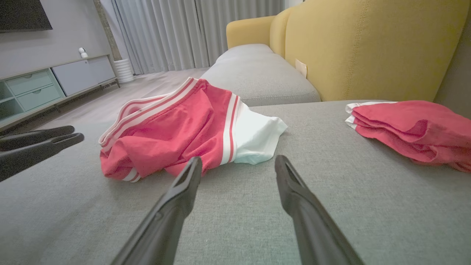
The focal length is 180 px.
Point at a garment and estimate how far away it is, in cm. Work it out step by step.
Pixel: (187, 123)
Edge pixels: (100, 137), (266, 116)
Span in the image = √((266 - 100)² + (137 - 116)²) = 167 px
Real span ≈ 23.7 cm
Distance = focal length × real span / span in the image = 180 × 23.7 / 167 = 25.5 cm
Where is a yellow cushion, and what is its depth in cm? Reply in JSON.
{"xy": [373, 45], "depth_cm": 46.5}
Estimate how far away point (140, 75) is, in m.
3.719
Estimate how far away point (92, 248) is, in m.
0.178
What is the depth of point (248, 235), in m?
0.172
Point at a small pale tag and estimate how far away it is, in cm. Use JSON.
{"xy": [301, 67], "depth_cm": 92.9}
